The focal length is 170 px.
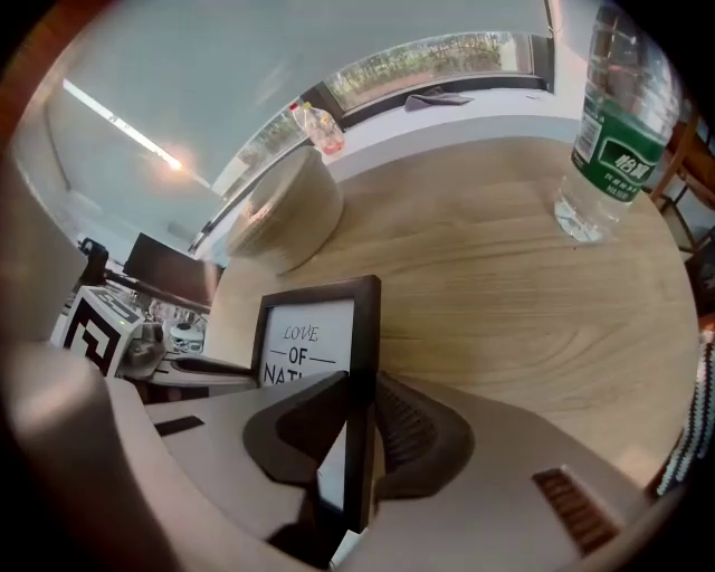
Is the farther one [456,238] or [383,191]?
[383,191]

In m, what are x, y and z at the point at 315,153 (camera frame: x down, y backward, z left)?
(-0.179, -0.192, 0.059)

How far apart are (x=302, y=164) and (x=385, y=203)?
121 millimetres

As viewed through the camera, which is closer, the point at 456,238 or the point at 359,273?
the point at 456,238

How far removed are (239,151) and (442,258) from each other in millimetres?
1166

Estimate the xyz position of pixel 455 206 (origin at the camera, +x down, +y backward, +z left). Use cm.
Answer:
(-8.9, -16.6, -10.8)

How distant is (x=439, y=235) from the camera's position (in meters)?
0.162

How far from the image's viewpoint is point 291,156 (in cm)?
22.9

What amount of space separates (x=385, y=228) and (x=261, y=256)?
0.570ft

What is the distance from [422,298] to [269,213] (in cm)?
19.0

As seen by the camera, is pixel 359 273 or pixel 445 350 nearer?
pixel 445 350

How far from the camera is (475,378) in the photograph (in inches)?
4.01

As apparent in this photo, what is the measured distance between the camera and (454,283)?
0.137 metres

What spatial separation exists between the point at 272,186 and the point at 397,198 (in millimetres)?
211

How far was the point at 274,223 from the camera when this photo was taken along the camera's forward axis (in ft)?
0.609

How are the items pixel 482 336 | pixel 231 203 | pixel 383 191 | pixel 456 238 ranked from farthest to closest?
1. pixel 231 203
2. pixel 383 191
3. pixel 456 238
4. pixel 482 336

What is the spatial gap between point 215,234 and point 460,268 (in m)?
1.924

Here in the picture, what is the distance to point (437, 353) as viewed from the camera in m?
0.123

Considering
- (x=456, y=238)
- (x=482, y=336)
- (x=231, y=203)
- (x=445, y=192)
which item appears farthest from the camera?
(x=231, y=203)

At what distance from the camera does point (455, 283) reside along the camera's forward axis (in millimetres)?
136

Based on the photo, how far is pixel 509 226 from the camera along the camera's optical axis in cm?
12.7

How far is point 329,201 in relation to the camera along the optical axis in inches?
8.76

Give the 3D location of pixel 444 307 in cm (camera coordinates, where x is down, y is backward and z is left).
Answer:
(1.9, -13.4, -7.2)
